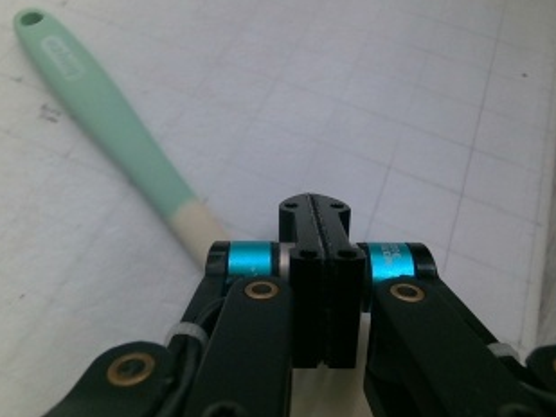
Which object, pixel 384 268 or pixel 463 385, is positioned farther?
pixel 384 268

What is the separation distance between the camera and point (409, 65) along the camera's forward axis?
150 millimetres

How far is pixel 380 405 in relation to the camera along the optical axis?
69 millimetres

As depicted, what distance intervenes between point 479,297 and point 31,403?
0.390ft

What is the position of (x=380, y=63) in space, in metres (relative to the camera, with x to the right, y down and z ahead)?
(0.039, -0.055, 0.150)

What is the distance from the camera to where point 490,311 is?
108 millimetres

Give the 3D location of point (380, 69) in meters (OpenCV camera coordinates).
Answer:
(0.039, -0.053, 0.149)

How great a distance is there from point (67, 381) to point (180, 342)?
0.052 metres

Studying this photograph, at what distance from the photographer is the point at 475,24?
16.4 centimetres

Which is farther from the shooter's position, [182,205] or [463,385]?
[182,205]

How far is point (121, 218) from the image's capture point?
0.378ft

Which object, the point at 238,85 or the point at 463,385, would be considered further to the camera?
the point at 238,85

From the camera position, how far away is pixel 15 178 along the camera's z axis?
0.392 ft

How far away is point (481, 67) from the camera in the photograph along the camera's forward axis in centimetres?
15.2

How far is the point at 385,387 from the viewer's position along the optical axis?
0.222 feet

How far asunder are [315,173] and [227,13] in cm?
8.3

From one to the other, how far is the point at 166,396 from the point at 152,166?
83mm

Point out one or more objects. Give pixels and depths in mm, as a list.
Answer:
- green brush (103, 117): 128 mm
